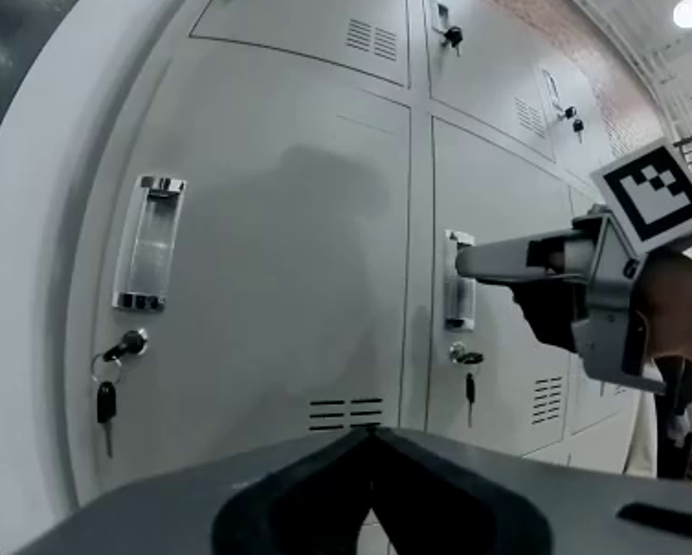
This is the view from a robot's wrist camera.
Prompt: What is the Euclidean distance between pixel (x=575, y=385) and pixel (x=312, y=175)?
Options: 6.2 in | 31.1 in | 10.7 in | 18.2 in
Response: 18.2 in

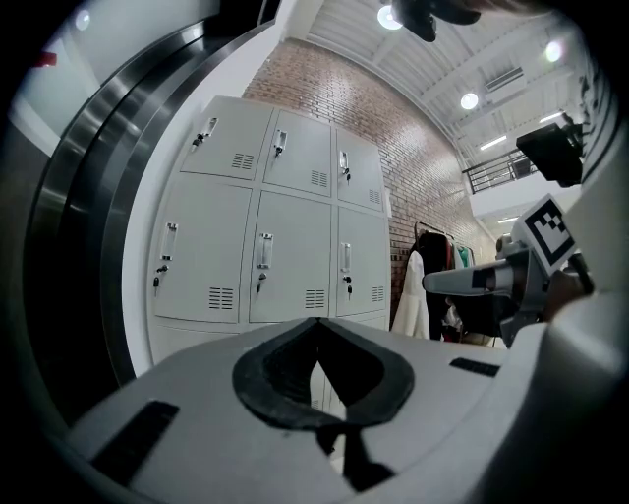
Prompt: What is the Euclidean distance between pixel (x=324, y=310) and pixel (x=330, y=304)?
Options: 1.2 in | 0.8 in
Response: 1.2 in

